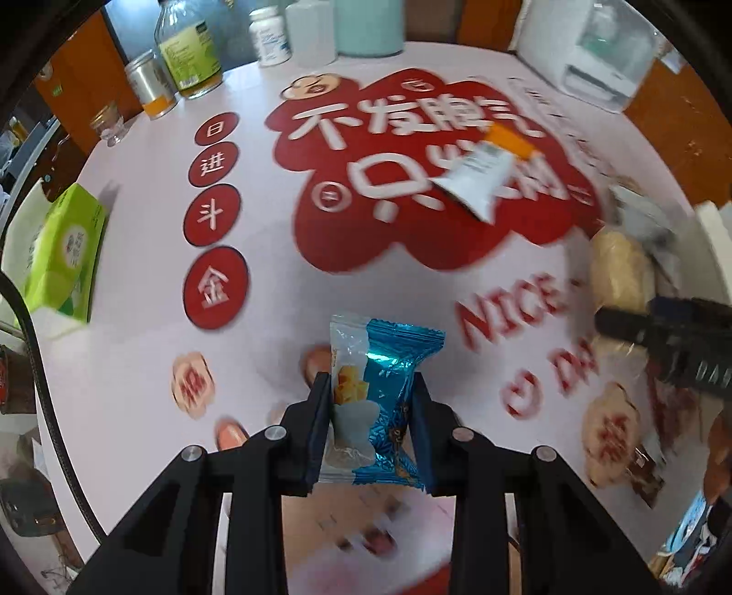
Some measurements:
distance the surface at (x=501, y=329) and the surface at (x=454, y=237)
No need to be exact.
The actual distance between the surface at (x=501, y=329) and the surface at (x=454, y=237) is close to 7cm.
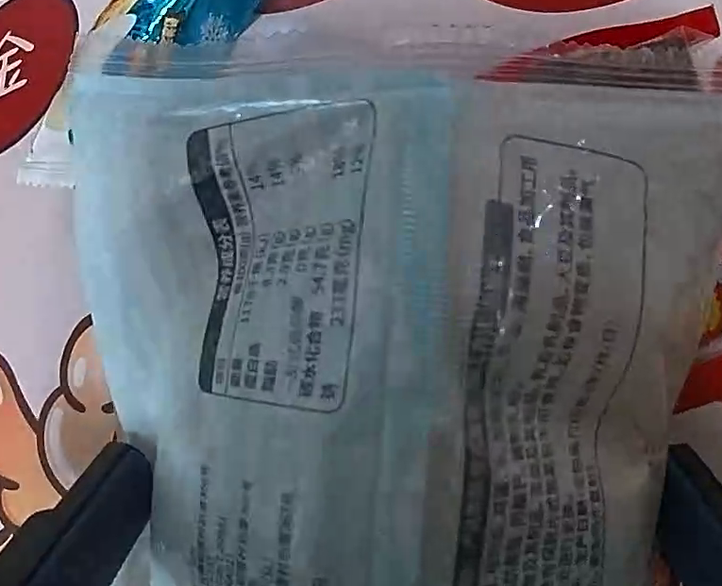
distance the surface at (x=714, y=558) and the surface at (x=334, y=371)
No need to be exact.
The actual distance between the surface at (x=714, y=558) and the surface at (x=334, y=371) is close to 7cm.
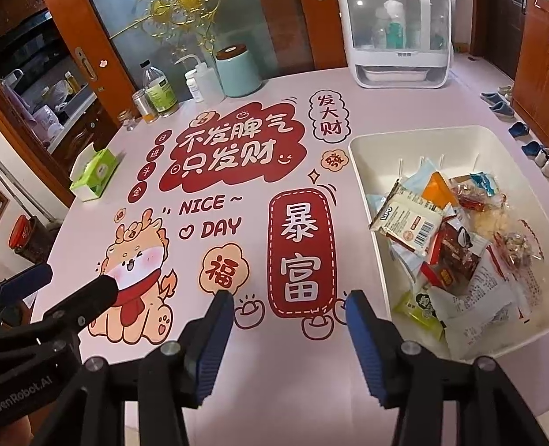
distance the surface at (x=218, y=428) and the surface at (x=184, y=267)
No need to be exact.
The actual distance between the surface at (x=218, y=428) and the surface at (x=184, y=267) is close to 25cm.
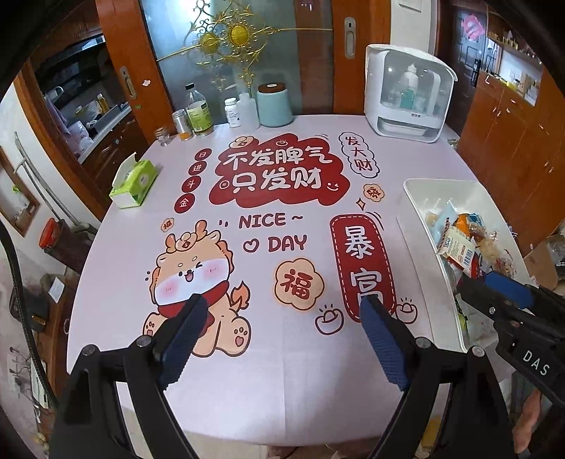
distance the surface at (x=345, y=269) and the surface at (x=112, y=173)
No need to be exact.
The actual distance between the surface at (x=345, y=269) and the surface at (x=112, y=173) is close to 166cm.
